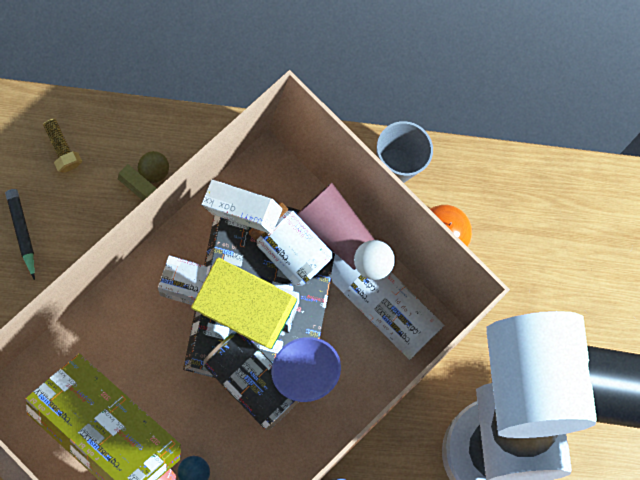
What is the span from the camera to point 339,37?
128.40 inches

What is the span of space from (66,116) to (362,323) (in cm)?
49.5

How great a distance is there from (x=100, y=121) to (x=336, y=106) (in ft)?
2.575

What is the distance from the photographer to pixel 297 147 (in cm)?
284.6

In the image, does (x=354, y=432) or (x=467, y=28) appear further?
(x=467, y=28)

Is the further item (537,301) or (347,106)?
(347,106)

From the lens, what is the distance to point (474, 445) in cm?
273.4

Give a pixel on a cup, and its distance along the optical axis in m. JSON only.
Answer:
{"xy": [405, 149], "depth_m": 2.893}

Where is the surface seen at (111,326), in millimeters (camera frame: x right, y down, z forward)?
(-278, 115, 2772)

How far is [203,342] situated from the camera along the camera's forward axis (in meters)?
2.677

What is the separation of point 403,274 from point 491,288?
0.210m

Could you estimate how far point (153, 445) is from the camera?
2.523 metres

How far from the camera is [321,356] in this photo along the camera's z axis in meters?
2.636

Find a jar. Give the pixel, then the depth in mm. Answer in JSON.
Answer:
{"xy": [293, 247], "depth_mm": 2674}

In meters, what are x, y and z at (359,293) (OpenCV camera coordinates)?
(0.053, 0.072, 2.779)

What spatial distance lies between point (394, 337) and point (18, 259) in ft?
1.687

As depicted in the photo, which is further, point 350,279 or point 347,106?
point 347,106

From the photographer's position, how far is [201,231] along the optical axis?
9.274ft

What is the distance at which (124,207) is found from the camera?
282.3 cm
